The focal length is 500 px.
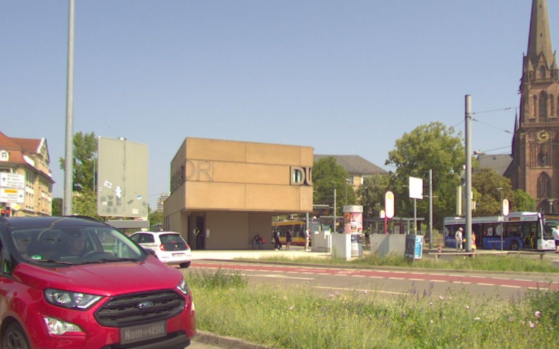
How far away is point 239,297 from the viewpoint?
28.6 ft

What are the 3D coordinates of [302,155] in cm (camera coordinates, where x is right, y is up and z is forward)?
(173, 130, 3663)

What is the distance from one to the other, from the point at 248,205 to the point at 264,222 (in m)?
4.70

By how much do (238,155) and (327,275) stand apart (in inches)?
774

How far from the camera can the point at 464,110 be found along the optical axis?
67.6 feet

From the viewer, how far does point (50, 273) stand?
191 inches

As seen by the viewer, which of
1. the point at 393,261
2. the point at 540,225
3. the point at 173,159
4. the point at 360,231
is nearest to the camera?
the point at 393,261

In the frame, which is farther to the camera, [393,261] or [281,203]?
[281,203]

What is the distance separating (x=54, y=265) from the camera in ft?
17.9

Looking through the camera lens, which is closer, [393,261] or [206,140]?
[393,261]

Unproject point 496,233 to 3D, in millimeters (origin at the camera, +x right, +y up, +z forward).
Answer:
(17203, -4571, 37972)

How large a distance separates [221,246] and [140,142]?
88.2 feet

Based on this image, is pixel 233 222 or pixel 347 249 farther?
pixel 233 222

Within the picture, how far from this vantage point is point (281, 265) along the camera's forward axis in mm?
22086

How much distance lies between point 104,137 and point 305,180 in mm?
26269

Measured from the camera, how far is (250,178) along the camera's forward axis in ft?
116

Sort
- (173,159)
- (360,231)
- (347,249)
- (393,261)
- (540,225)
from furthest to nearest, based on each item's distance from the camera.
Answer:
(173,159)
(540,225)
(360,231)
(347,249)
(393,261)

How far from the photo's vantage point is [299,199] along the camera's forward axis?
36175 mm

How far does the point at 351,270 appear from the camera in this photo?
61.2ft

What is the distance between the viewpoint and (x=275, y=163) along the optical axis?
36.0 m

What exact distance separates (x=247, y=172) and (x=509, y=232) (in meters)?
20.3

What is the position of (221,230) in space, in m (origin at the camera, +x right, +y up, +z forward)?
(-4.39, -4.13, 37.86)

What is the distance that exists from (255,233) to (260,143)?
24.2 ft
